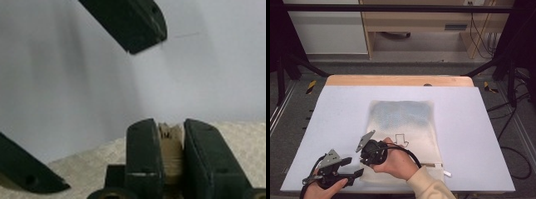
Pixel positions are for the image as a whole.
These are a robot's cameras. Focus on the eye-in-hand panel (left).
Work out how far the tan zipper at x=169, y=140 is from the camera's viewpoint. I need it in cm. About 9.4 centimeters from the camera.
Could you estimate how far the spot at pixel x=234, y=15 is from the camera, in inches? 7.5 inches or so.
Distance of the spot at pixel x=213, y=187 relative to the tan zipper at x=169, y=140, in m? approx 0.027 meters
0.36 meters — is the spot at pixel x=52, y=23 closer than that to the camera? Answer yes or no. Yes
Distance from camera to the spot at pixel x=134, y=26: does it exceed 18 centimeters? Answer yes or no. No
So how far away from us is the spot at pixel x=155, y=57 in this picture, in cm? Looks like 18.2 centimeters.
